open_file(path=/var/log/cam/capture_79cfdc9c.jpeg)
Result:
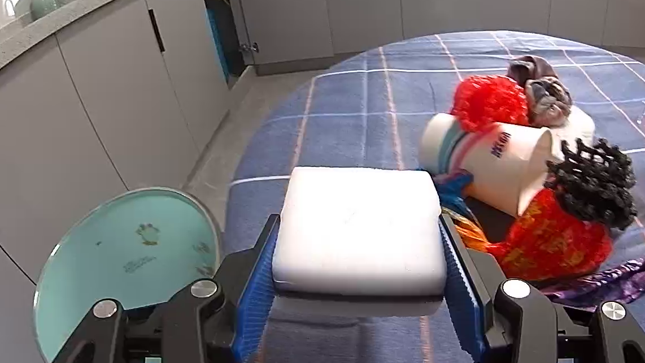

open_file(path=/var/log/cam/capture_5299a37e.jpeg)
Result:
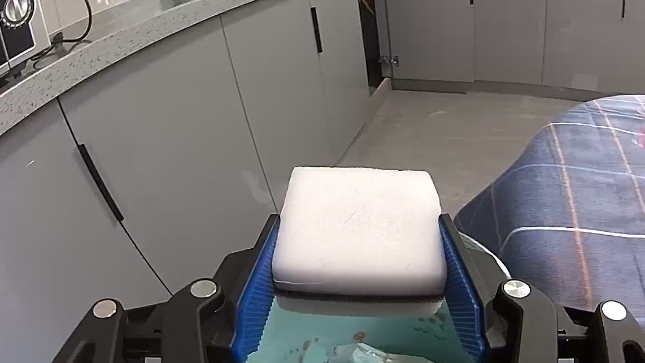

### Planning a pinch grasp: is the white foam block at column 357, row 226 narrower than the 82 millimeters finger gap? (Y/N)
Y

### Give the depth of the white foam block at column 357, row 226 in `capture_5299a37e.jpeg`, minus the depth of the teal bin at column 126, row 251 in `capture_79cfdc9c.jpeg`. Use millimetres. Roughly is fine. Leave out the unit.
-209

